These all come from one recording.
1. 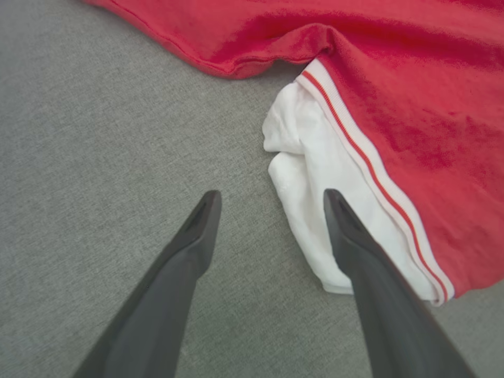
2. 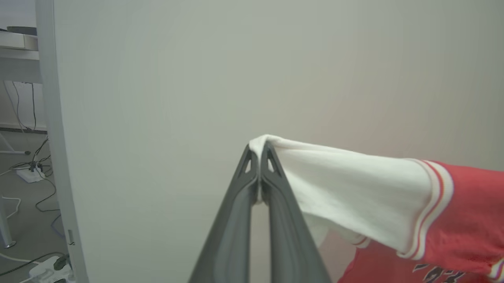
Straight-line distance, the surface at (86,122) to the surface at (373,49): 0.40 metres.
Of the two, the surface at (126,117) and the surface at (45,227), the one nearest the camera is the surface at (126,117).
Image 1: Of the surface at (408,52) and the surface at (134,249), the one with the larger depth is the surface at (408,52).
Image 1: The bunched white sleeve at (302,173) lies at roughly 0.15 metres from the camera.
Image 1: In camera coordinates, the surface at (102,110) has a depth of 0.17 metres.
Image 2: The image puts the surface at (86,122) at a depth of 0.25 metres.
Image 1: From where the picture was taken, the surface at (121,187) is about 0.15 metres away.
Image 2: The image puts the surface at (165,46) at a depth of 0.24 metres.
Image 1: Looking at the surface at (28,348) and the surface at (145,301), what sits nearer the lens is the surface at (145,301).
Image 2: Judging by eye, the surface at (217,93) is 0.25 metres from the camera.
